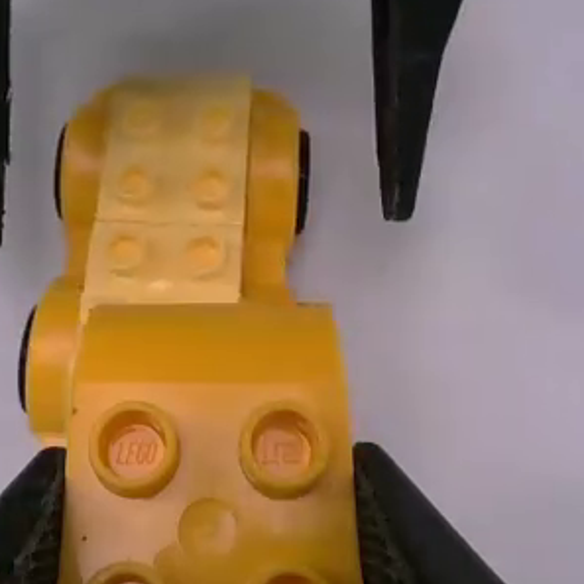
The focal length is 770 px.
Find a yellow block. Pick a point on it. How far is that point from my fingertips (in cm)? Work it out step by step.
Where the fingertips would meet: at (214, 490), depth ≈ 9.5 cm
Yellow block: at (209, 527), depth ≈ 8.1 cm
Forward = object depth - fingertip depth = 8.1 - 9.5 = -1.4 cm
Right of the fingertips ≈ -0.1 cm
Down from the fingertips ≈ -0.1 cm
Straight-line distance = √(forward² + right² + down²) = √((-1.4)² + (-0.1)² + (-0.1)²) = 1.4 cm
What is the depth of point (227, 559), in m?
0.08
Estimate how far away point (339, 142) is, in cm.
21.3
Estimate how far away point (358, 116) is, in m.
0.22
